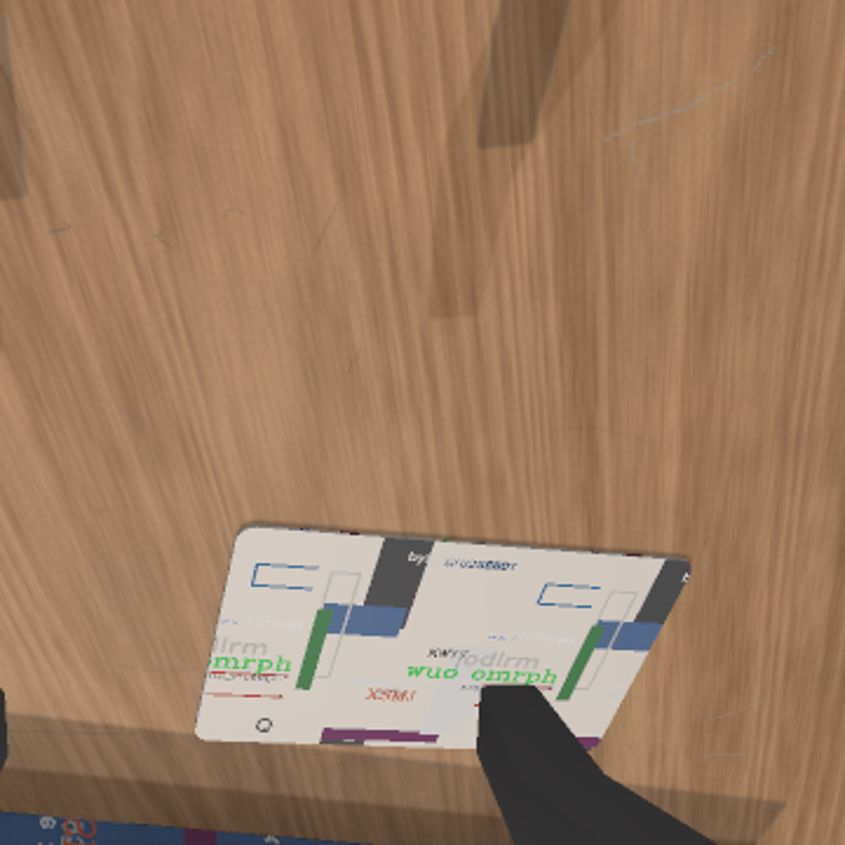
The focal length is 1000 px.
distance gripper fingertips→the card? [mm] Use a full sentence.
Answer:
The distance from the fingertips to the card is 70 mm.
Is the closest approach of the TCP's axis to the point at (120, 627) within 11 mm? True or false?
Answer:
false
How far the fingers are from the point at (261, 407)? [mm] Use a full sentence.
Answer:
The gap between the jaw tips and the point at (261, 407) is about 51 mm.
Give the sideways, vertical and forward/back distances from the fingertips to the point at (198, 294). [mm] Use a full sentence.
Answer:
Reaching the point at (198, 294) means the fingers travel 6 mm to the left, 49 mm up and 32 mm forward.
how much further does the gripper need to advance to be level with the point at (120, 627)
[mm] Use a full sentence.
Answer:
Ignoring sideways offset, the point at (120, 627) is ahead of the fingertips along the tool axis by 54 mm.
